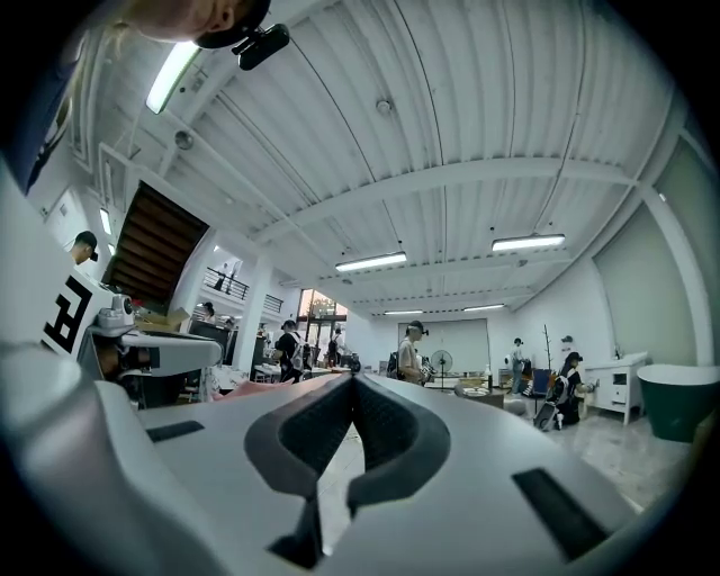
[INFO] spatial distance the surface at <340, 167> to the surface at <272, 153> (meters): 0.72
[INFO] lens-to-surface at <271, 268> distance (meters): 2.79
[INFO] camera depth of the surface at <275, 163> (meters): 1.46
